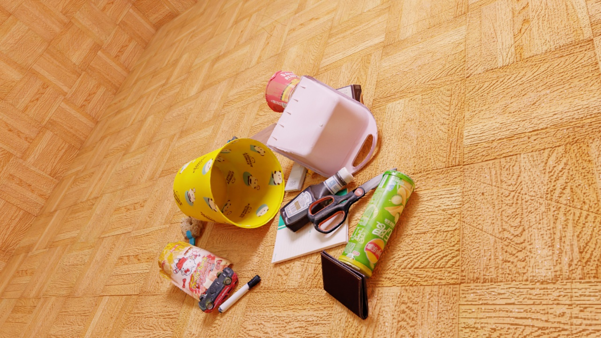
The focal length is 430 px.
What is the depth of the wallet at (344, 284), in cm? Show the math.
Edges: (322, 251), (365, 318)
Real size parallel to the image plane ≈ 15.4 cm
Size in the image = √((365 - 322)² + (318 - 251)²) = 80 px
Depth = focal length × real size / size in the image = 430 × 15.4 / 80 = 82.8 cm
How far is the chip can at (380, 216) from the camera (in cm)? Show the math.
Edges: (404, 173), (354, 268)
Real size parallel to the image plane ≈ 21.4 cm
Size in the image = √((404 - 354)² + (268 - 173)²) = 107 px
Depth = focal length × real size / size in the image = 430 × 21.4 / 107 = 86.0 cm
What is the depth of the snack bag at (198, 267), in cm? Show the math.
Edges: (164, 248), (213, 281)
Real size parallel to the image plane ≈ 16.0 cm
Size in the image = √((213 - 164)² + (281 - 248)²) = 59 px
Depth = focal length × real size / size in the image = 430 × 16.0 / 59 = 116.6 cm
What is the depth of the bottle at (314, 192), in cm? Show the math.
Edges: (284, 224), (349, 172)
Real size parallel to the image plane ≈ 19.9 cm
Size in the image = √((349 - 284)² + (224 - 172)²) = 83 px
Depth = focal length × real size / size in the image = 430 × 19.9 / 83 = 103.1 cm
